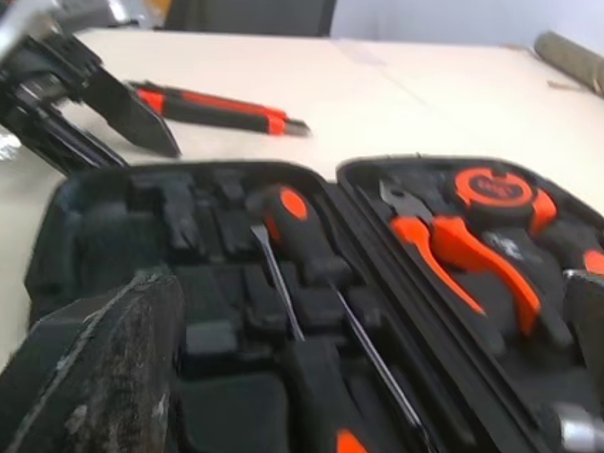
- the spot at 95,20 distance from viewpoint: 34.1 cm
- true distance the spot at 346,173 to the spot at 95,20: 17.5 cm
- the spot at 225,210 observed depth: 30.9 cm
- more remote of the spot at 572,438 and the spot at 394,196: the spot at 394,196
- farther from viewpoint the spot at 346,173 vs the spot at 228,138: the spot at 228,138
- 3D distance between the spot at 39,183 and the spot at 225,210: 12.7 cm
